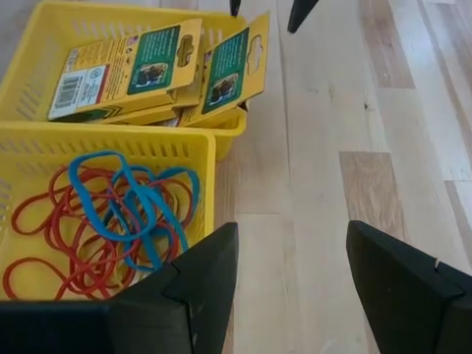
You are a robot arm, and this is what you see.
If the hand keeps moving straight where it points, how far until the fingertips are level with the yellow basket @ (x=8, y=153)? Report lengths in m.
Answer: 0.097 m.
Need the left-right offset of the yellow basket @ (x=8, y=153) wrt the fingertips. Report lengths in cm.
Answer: Left 17.6 cm.
